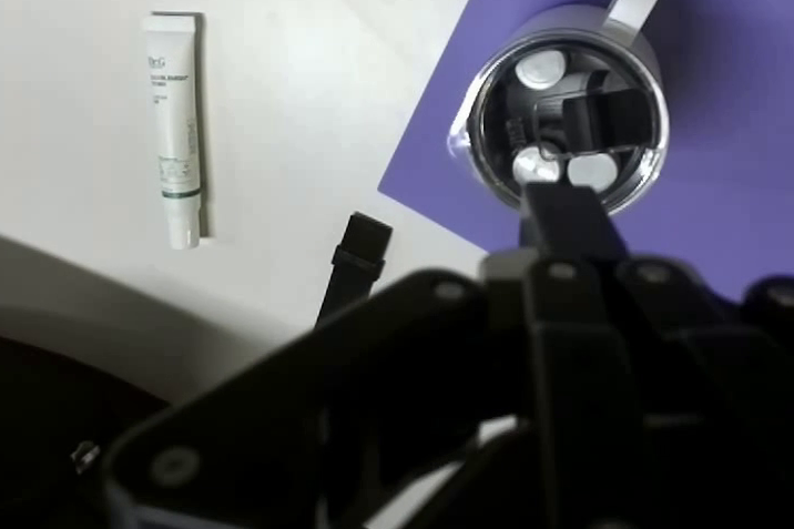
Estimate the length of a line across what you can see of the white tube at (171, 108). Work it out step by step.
Physical size: about 14.3 cm
Edge pixels: (169, 14), (176, 248)
Size in pixels = sqrt((176 - 169)^2 + (248 - 14)^2) = 234 px
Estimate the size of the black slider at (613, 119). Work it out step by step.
Physical size: about 3.8 cm
Edge pixels: (565, 126), (656, 114)
Size in pixels = sqrt((656 - 565)^2 + (126 - 114)^2) = 92 px
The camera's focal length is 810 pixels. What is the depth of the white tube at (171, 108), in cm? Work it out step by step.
Distance = focal length * physical size / size in pixels = 810 * 14.3 / 234 = 49.5 cm
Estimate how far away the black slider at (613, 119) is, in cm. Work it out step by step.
Distance = focal length * physical size / size in pixels = 810 * 3.8 / 92 = 33.5 cm
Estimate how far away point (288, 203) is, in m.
0.50
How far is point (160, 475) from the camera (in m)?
0.08
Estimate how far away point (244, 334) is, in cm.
53.4
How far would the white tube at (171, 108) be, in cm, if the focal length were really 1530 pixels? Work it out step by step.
Distance = focal length * physical size / size in pixels = 1530 * 14.3 / 234 = 93.5 cm
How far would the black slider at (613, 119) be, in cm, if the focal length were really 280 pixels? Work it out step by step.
Distance = focal length * physical size / size in pixels = 280 * 3.8 / 92 = 11.6 cm
